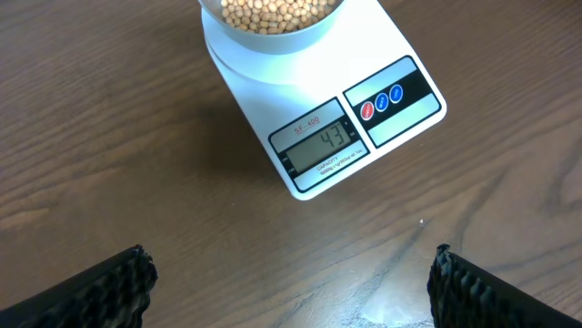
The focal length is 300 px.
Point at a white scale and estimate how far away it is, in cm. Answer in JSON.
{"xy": [272, 100], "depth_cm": 24.6}
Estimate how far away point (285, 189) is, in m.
0.257
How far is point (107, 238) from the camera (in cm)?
25.7
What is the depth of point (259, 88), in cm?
24.8
